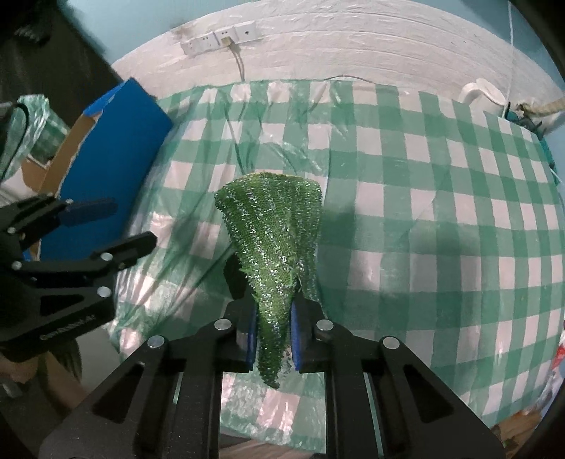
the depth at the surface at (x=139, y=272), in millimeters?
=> 206
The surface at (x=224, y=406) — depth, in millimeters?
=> 144
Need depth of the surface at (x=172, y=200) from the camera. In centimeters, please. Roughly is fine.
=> 23
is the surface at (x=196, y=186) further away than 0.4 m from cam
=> no
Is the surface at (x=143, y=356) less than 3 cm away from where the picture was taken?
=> no
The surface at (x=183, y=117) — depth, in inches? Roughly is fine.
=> 11
